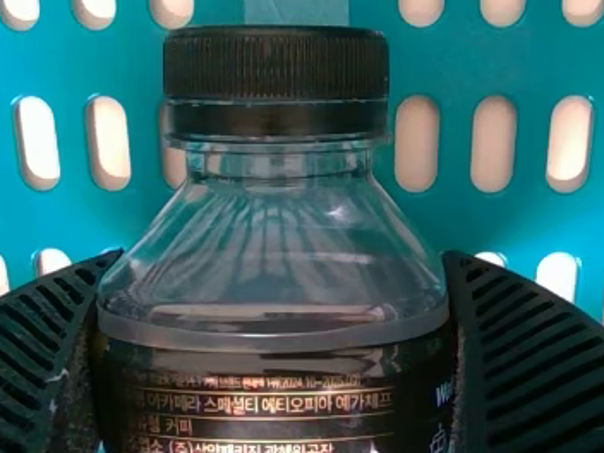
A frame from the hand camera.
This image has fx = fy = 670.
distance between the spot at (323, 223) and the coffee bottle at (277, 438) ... 3.4 cm
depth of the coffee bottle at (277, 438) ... 9.9 cm
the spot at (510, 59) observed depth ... 15.4 cm
